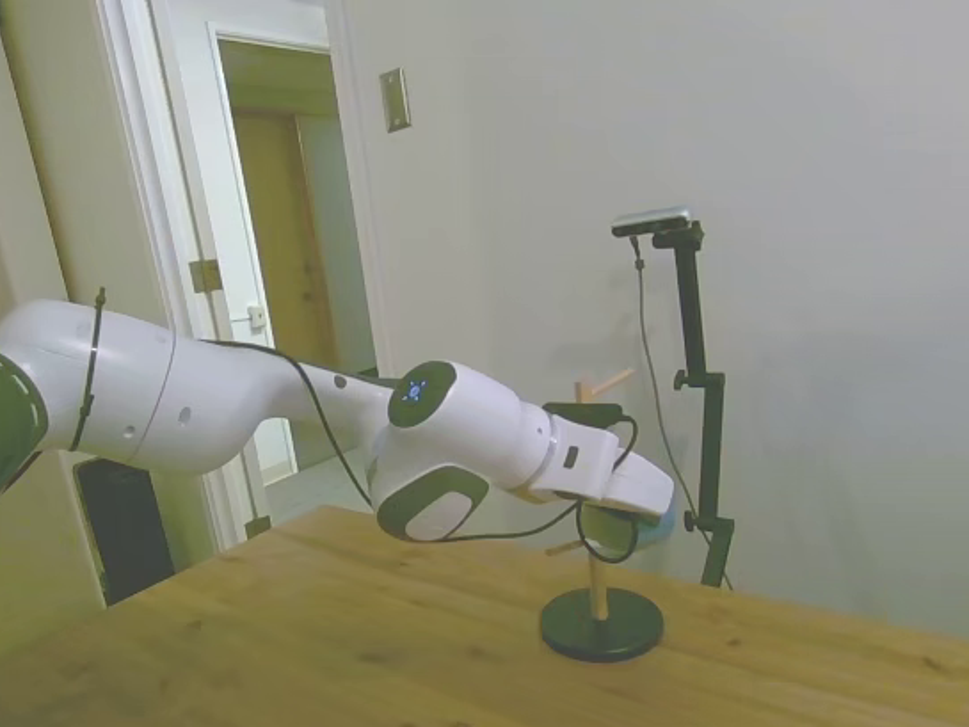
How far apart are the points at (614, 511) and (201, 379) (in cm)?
50.2
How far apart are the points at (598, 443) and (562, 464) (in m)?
0.037
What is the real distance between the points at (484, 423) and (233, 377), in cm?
21.6
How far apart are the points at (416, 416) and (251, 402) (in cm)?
15.0
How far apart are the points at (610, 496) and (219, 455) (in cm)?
34.4
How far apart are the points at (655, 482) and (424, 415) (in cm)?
22.8
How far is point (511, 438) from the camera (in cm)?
60.1
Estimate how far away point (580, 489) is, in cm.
61.3
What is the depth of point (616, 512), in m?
0.781
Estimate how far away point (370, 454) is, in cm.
66.7
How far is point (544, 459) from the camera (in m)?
0.627
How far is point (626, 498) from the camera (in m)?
0.617
